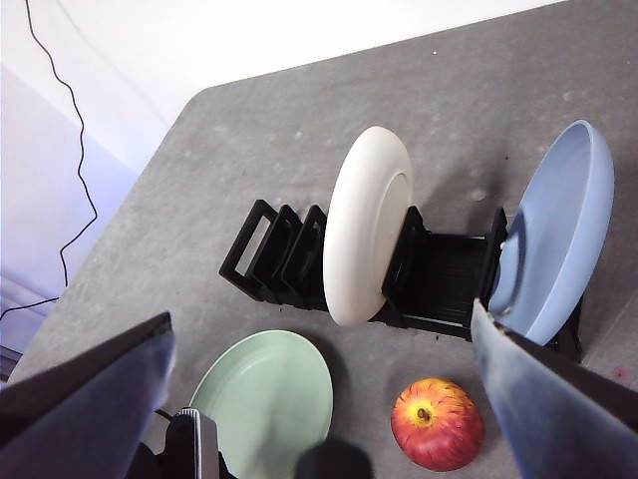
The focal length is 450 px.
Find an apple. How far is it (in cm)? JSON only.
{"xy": [437, 424], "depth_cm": 36.1}
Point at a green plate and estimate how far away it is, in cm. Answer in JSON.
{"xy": [264, 398], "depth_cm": 52.9}
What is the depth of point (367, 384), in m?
0.478
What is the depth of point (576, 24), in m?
0.609
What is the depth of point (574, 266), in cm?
27.3
